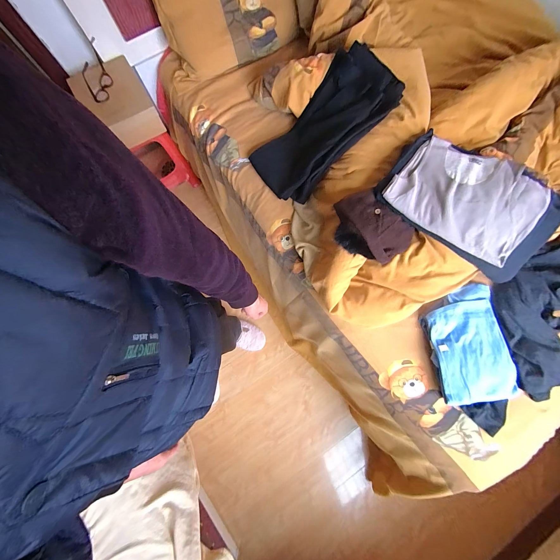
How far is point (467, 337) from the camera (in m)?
0.735
